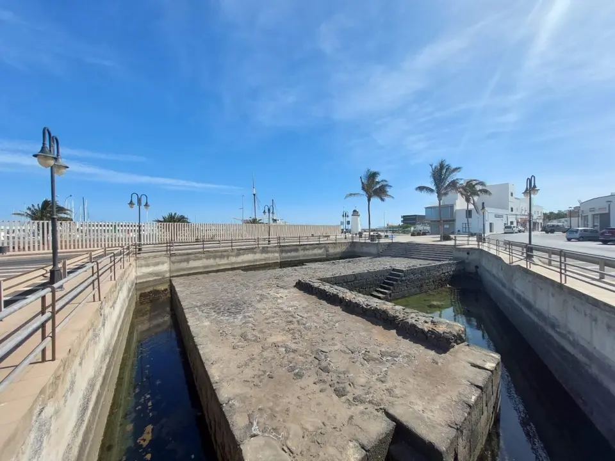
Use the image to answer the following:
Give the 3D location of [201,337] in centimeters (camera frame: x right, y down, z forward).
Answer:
(-237, 240, 614)

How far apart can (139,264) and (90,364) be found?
12847 mm

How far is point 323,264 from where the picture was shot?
18938mm

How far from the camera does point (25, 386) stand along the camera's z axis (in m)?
2.71

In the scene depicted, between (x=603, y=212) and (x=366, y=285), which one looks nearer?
(x=366, y=285)

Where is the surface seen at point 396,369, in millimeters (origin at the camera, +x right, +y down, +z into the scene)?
(1573, 2441, 4840)

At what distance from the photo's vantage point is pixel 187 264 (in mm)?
18281

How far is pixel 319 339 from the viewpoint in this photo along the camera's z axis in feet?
20.0

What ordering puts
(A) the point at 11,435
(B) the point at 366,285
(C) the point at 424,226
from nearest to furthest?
(A) the point at 11,435 → (B) the point at 366,285 → (C) the point at 424,226

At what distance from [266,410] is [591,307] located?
668 cm

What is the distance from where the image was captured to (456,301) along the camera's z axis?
548 inches

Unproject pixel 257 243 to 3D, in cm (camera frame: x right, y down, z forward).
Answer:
(-429, 112, 2344)

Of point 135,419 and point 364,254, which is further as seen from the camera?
point 364,254

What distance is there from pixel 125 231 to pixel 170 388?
64.9 ft

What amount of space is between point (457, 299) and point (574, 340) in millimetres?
8500

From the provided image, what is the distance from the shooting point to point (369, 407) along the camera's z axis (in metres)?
3.79

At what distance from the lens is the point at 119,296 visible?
8477mm

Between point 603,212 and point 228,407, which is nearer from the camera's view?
point 228,407

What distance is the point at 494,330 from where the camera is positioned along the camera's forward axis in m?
10.0

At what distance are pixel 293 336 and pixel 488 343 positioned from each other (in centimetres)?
681

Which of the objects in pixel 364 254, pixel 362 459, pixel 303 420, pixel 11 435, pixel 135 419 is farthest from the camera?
pixel 364 254

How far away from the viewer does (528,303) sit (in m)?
9.12

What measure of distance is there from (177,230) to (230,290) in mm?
16576
